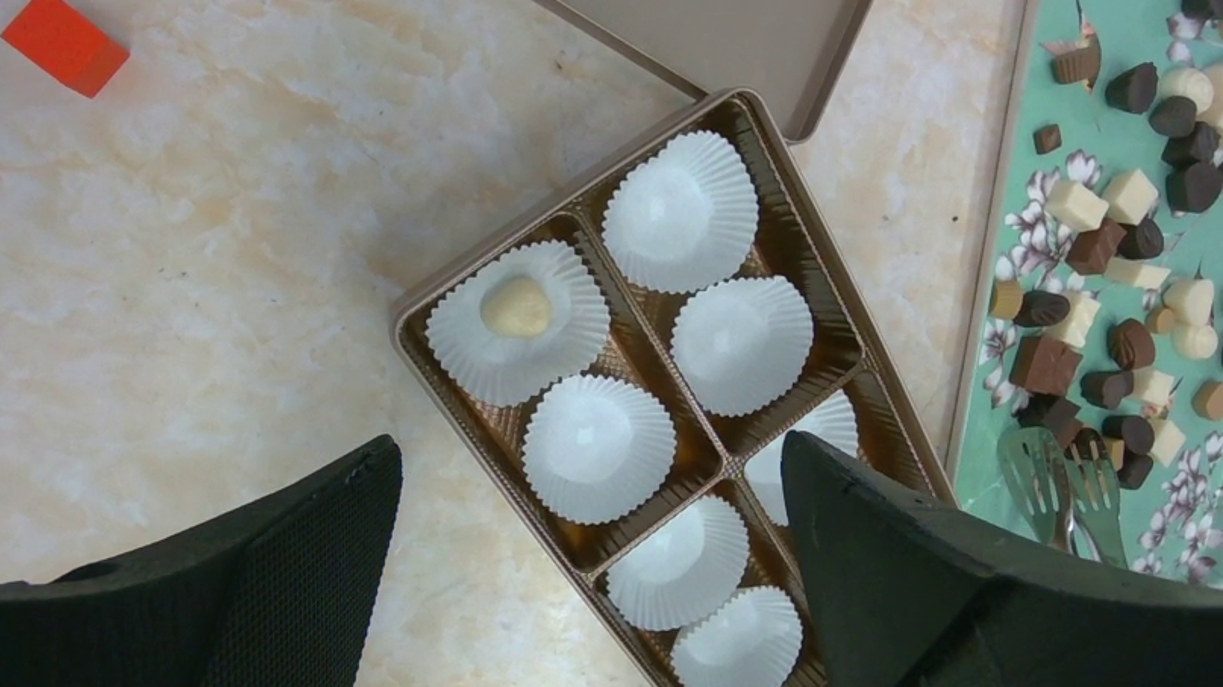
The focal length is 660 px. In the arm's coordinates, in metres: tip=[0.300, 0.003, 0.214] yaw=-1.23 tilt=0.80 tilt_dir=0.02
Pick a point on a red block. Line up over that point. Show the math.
Red block: pixel (65, 43)
Where the gripper would land: (478, 361)
Gap right in the image ≈ -0.156 m
Gap up in the image ≈ 0.129 m
Image right, in the arm's axes = (cos(yaw), sin(yaw)) = (cos(-1.23), sin(-1.23)) = (0.334, -0.942)
Image up, in the arm's axes = (-sin(yaw), cos(yaw)) = (0.942, 0.334)
Move = gap right × image right + gap up × image up = -0.156 × (0.334, -0.942) + 0.129 × (0.942, 0.334) = (0.069, 0.190) m
New position = tip + move = (0.300, 0.003) + (0.069, 0.190) = (0.369, 0.193) m
Length of the move = √(0.069² + 0.190²) = 0.202 m
Lined up to begin with (within 0.02 m)? 0.202 ≥ 0.02, so no
